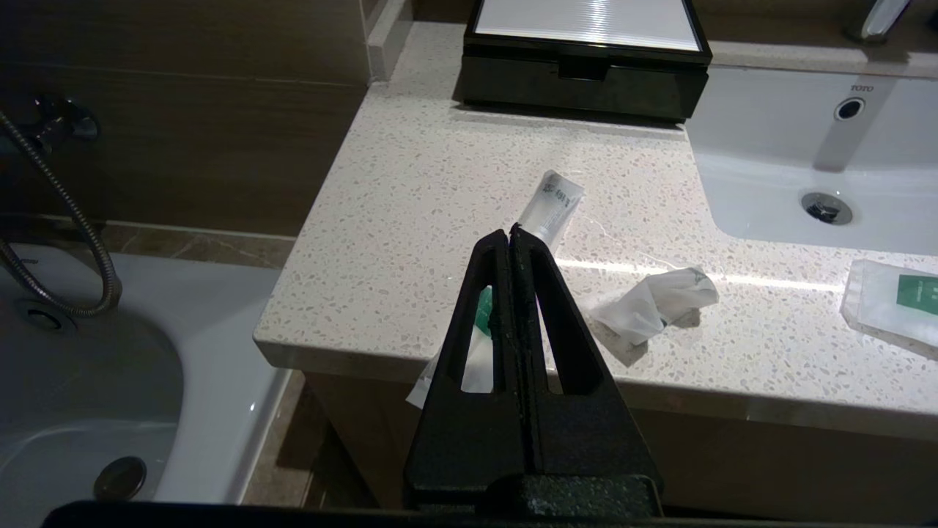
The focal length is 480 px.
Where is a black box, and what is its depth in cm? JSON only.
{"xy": [587, 50], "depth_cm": 40.6}
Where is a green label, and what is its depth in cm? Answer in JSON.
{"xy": [919, 293], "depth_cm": 29.7}
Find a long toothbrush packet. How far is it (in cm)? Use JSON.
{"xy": [549, 205], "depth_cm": 35.3}
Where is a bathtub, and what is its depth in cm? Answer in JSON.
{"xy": [88, 411], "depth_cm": 87.7}
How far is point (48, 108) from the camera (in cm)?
55.5
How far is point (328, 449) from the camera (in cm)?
54.7
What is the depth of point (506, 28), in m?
0.423
